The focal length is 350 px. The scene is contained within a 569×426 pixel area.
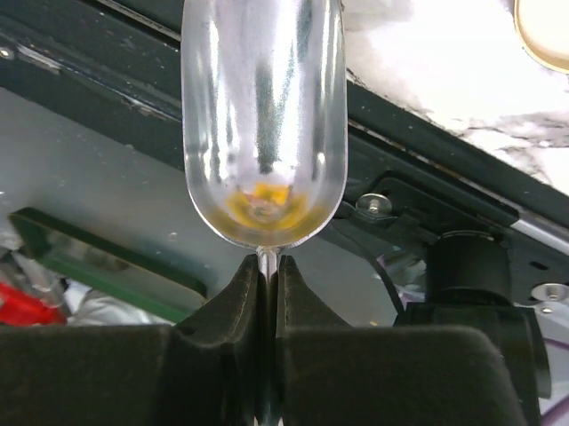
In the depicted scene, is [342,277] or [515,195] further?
[342,277]

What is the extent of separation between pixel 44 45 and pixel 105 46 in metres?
0.058

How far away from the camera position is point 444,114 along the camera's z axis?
0.224m

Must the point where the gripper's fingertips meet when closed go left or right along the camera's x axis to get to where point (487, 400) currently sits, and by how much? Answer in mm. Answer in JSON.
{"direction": "right", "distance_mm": 24}

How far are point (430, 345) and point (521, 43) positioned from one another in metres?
0.207

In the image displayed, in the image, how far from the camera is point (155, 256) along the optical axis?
504 millimetres

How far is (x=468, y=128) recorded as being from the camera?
22.6cm

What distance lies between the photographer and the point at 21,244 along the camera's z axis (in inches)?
24.12

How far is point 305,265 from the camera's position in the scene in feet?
1.336

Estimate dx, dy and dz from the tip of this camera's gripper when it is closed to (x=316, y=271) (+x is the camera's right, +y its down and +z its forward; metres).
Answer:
(0.041, 0.046, 0.260)

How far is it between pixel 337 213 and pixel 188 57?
0.221 metres

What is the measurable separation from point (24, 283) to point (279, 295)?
0.899 meters

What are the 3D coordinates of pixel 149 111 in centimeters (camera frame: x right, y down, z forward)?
(-11.6, -8.8, 29.3)

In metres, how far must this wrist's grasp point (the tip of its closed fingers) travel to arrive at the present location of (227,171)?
0.044

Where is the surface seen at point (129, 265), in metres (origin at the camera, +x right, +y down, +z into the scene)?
(-0.250, 0.081, 0.551)

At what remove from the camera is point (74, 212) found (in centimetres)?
47.7

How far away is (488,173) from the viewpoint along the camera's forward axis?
0.829 feet

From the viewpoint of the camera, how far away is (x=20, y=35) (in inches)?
10.80

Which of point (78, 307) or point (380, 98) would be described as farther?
point (78, 307)

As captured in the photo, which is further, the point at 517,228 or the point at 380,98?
the point at 517,228

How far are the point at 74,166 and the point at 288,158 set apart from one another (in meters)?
0.360

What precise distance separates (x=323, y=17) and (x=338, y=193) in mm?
64

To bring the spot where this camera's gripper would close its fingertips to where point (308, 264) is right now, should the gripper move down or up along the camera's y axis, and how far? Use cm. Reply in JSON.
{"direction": "down", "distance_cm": 3.8}

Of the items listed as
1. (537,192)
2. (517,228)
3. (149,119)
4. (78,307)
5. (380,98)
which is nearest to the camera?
(380,98)

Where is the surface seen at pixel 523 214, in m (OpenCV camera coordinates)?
(0.187, 0.000, 0.273)

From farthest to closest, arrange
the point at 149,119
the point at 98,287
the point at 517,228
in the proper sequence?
the point at 98,287 > the point at 149,119 > the point at 517,228

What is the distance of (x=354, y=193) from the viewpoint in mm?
299
